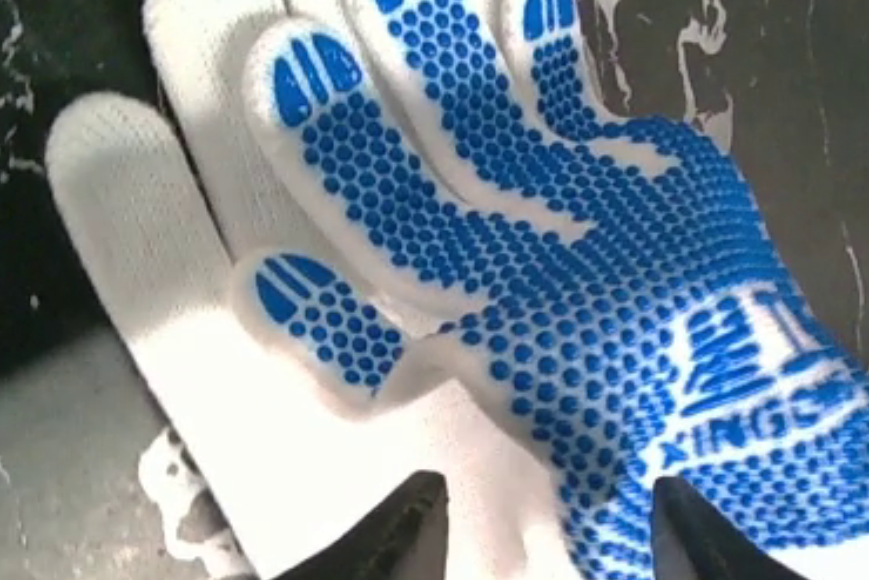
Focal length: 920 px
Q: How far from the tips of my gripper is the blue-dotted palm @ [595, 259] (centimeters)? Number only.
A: 5.2
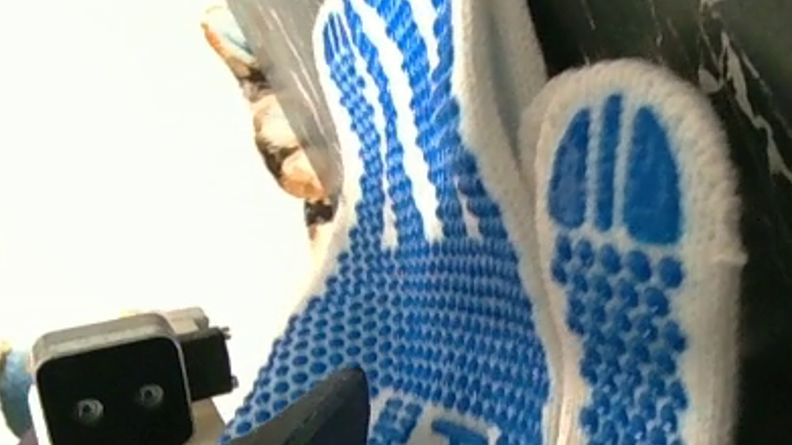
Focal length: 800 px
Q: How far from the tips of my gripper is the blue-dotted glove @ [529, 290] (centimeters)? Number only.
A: 4.5
